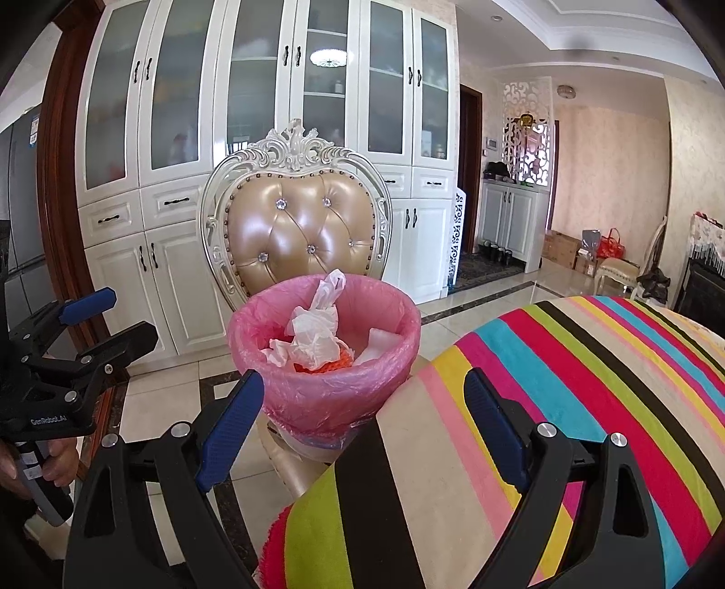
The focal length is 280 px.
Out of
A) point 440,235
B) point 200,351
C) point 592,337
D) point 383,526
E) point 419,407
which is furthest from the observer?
point 440,235

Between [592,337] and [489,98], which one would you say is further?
[489,98]

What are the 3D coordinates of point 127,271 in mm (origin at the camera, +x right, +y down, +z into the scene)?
(-1170, -135, 998)

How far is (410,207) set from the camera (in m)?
1.703

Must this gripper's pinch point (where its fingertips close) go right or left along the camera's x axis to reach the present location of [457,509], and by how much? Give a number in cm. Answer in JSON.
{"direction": "right", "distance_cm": 6.8}

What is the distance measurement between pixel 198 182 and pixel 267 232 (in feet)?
2.622

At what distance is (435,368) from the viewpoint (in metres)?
0.311

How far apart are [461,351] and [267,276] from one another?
48.6 centimetres

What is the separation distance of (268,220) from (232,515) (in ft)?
3.155

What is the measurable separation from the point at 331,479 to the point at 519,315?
392 mm

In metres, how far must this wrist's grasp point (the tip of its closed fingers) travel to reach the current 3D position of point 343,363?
0.233

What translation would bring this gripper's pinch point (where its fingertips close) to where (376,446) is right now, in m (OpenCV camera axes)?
(0.008, 0.090, 0.086)

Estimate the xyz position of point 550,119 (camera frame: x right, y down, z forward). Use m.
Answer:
(2.130, -2.067, 2.177)

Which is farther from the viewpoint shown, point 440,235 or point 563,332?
point 440,235

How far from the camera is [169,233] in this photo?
1064mm

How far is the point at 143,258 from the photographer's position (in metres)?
1.029

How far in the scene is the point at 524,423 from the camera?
74 mm

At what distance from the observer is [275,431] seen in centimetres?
43.0

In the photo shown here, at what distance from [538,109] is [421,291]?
271.9 centimetres

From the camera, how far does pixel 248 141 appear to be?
1.093 m

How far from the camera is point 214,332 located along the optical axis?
137.9 centimetres

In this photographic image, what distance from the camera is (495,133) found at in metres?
2.782

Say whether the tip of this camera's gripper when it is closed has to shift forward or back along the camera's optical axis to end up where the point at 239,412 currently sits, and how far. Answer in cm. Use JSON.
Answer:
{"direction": "back", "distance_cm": 4.0}

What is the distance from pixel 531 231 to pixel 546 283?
0.604 m

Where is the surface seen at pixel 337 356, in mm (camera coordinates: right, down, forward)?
(-35, 73, 349)

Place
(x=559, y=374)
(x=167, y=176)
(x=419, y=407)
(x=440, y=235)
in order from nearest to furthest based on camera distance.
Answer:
(x=419, y=407), (x=559, y=374), (x=167, y=176), (x=440, y=235)

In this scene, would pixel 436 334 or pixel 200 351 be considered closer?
pixel 200 351
